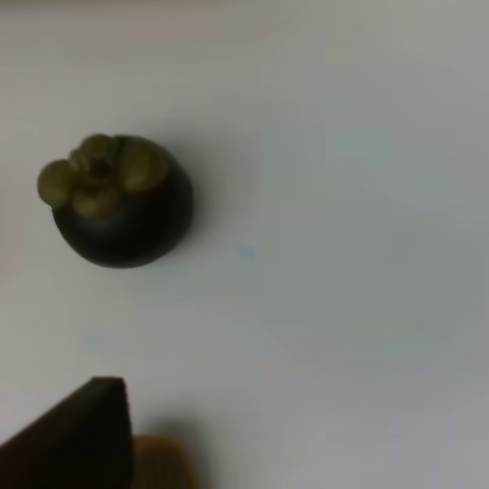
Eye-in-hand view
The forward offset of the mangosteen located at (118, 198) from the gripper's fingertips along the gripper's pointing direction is 5.8 inches.
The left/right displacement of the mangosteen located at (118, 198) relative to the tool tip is 3.5 inches left.
